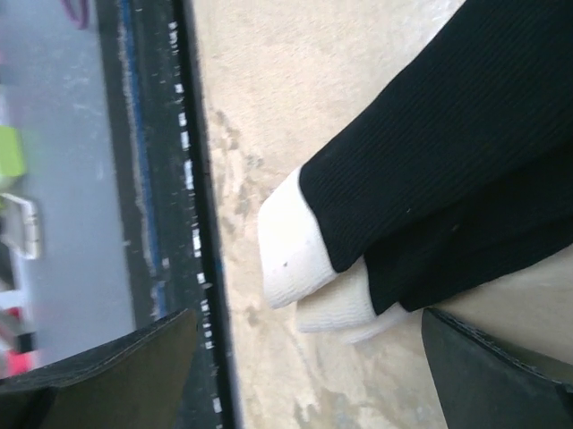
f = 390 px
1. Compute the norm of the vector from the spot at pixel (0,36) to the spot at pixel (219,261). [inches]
22.3
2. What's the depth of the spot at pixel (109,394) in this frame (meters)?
0.084
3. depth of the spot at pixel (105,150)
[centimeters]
34.9
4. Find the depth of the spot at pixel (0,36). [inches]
22.8
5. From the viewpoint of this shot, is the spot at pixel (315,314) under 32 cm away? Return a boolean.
true
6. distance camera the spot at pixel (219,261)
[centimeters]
25.4
